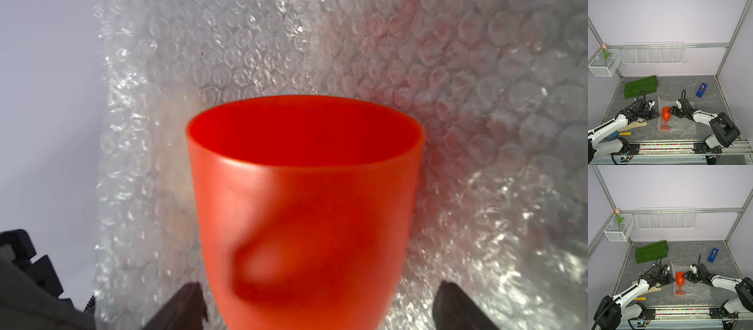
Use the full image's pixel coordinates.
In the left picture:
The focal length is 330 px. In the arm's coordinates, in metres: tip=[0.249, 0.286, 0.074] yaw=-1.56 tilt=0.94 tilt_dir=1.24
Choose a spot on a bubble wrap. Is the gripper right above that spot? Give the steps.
Bubble wrap: pixel (452, 39)
Spot straight below the gripper: (437, 236)
Gap right in the picture ≈ 0.002 m
Gap up in the picture ≈ 0.073 m
Picture right, in the arm's axes = (cos(yaw), sin(yaw)) = (cos(-1.56), sin(-1.56)) = (0.011, -1.000)
Picture up, in the arm's axes = (-sin(yaw), cos(yaw)) = (1.000, 0.011)
Move = gap right × picture right + gap up × picture up = 0.002 × (0.011, -1.000) + 0.073 × (1.000, 0.011) = (0.073, -0.001) m
New position = tip + move = (0.249, 0.286) + (0.073, -0.001) = (0.322, 0.285) m
Length of the move = √(0.073² + (-0.001)²) = 0.073 m
Lined up (within 0.02 m)? 0.073 ≥ 0.02, so no
